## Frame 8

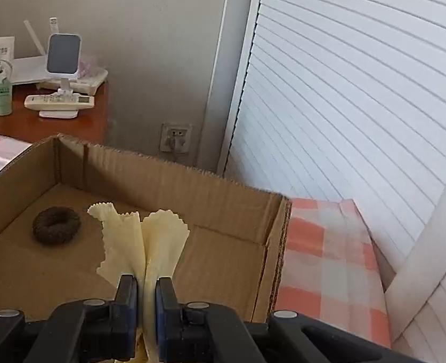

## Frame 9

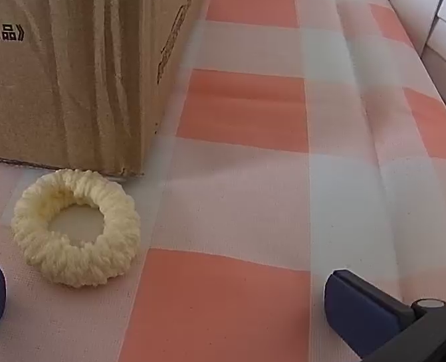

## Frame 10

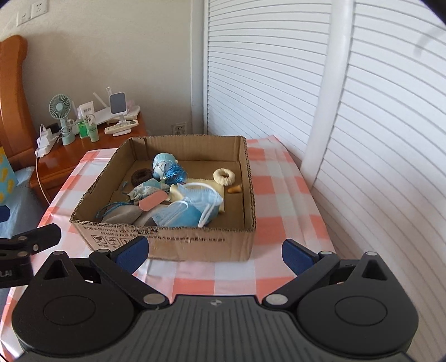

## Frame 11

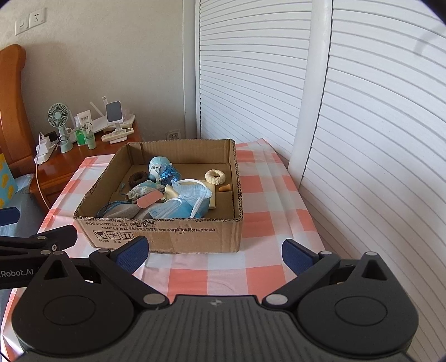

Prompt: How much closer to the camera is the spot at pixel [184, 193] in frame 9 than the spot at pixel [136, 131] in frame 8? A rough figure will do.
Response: 89 centimeters.

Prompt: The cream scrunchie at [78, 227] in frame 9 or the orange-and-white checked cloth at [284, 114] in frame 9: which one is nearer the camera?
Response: The cream scrunchie.

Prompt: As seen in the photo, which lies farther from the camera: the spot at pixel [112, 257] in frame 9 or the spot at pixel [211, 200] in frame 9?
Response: The spot at pixel [211, 200] in frame 9.

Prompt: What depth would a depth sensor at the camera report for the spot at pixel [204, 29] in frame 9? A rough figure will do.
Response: 27 centimeters.

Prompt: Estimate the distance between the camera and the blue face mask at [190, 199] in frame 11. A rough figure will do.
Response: 29 centimeters.

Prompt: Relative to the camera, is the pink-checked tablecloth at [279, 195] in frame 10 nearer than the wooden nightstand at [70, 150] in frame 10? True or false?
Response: True.

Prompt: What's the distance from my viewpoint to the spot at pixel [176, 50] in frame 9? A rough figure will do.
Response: 22 centimeters.

